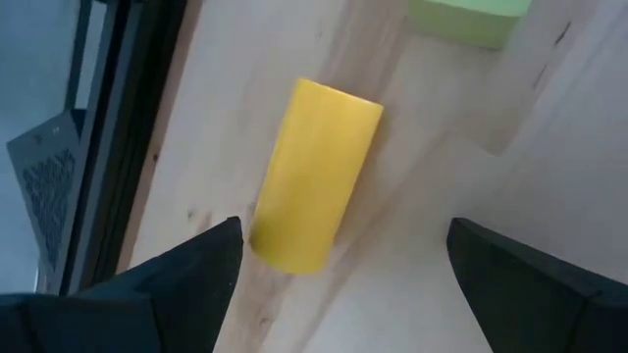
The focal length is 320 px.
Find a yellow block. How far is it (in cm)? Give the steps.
Pixel: (316, 175)
Edges: (278, 269), (341, 92)
Span in the image = √((341 - 278)² + (269 - 92)²) = 188 px
True span ≈ 6.0 cm
Distance from the camera = focal length × true span / span in the image = 320 × 6.0 / 188 = 10.2 cm
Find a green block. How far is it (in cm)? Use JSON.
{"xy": [470, 19], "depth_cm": 7.8}
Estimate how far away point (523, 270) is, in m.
0.073
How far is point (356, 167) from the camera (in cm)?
10.0
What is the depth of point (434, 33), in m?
0.099
